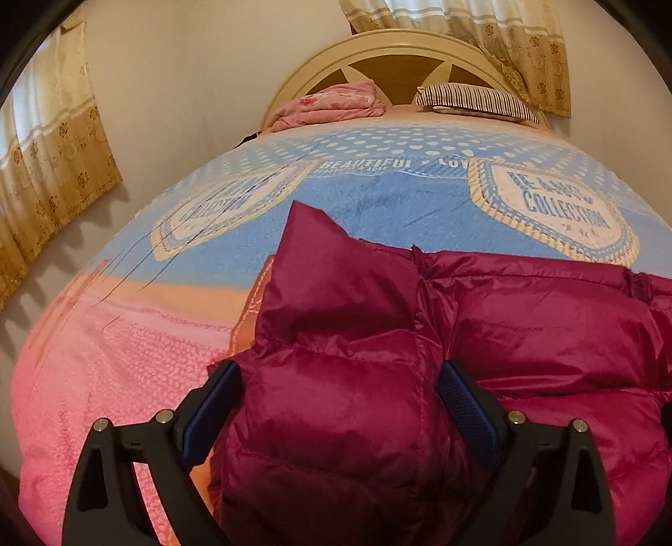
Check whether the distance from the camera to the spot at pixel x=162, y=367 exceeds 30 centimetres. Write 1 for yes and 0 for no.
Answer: 0
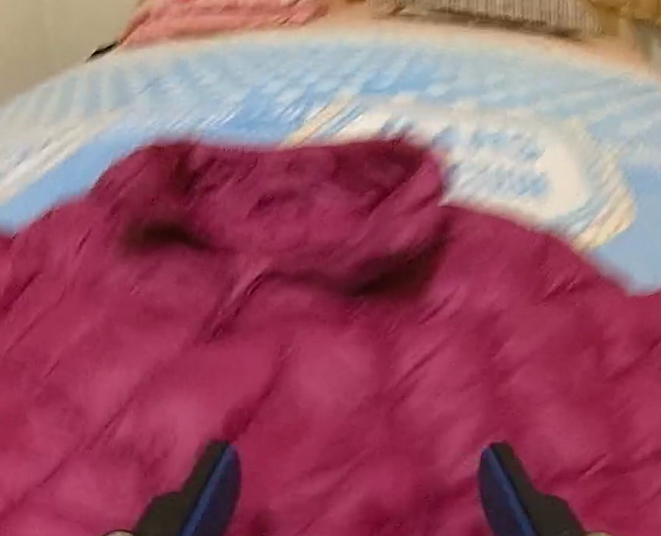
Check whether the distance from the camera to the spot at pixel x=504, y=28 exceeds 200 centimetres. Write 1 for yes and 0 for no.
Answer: 0
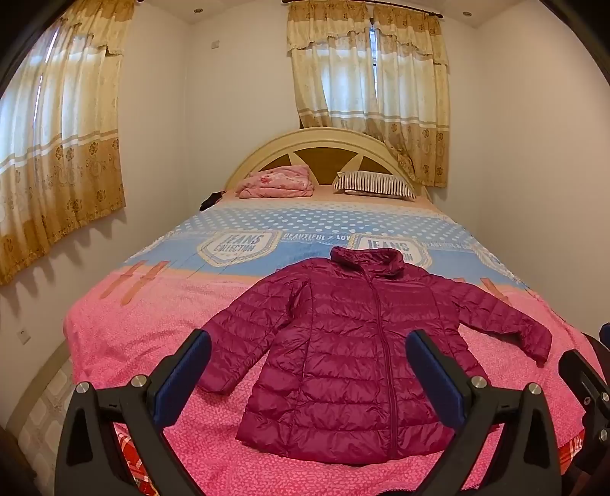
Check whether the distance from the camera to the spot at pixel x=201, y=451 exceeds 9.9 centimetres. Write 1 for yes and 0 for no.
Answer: 1
